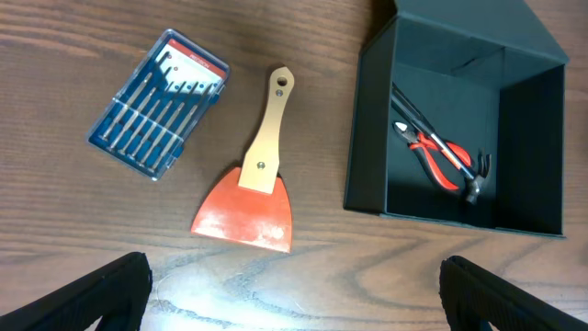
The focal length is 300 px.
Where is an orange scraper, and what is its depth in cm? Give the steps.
Position in the image: (243, 215)
Edge pixels: (240, 241), (276, 70)
Size in pixels = √((276 - 240)² + (241 - 70)²) = 175 px
Actual size ≈ 17.3 cm
Distance from the camera = focal length × actual size / size in pixels = 300 × 17.3 / 175 = 29.7 cm
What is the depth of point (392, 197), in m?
0.33
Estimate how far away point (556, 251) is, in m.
0.38
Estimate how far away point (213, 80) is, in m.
0.30
